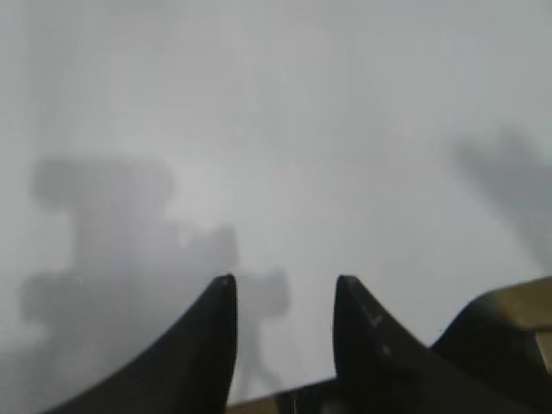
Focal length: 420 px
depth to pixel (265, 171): 26cm
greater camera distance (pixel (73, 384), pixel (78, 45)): pixel (78, 45)
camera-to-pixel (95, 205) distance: 25cm
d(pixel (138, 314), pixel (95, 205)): 7cm
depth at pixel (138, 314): 23cm
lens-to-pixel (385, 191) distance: 26cm
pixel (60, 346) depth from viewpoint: 23cm
